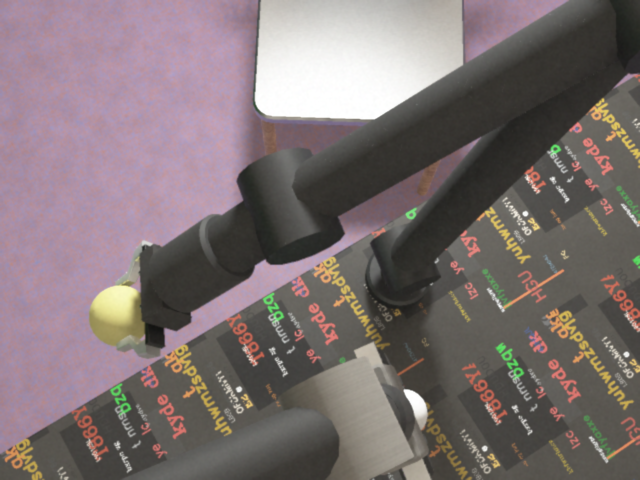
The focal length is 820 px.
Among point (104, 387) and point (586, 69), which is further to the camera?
point (104, 387)

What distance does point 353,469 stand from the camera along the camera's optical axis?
1.428 feet

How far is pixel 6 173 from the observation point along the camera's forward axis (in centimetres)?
211.5

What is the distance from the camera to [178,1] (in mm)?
2262

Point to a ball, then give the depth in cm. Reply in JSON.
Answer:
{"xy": [116, 315], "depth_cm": 74.1}

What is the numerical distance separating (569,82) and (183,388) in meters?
0.686

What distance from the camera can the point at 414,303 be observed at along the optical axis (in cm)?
107.6

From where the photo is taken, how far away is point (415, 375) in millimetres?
1069

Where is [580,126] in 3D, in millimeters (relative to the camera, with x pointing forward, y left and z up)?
(1171, -371, 162)

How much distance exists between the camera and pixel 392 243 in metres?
0.987

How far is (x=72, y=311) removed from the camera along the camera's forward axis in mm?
2018

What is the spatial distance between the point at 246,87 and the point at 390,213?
51.5cm

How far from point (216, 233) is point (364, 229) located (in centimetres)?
143.7

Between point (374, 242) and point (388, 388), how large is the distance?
1.541 ft

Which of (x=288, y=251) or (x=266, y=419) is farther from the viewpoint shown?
(x=288, y=251)

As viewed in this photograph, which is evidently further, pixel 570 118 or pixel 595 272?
pixel 595 272

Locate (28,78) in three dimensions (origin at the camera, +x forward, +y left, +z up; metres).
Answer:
(2.190, 0.777, 0.430)

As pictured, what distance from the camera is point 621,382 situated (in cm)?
107.1
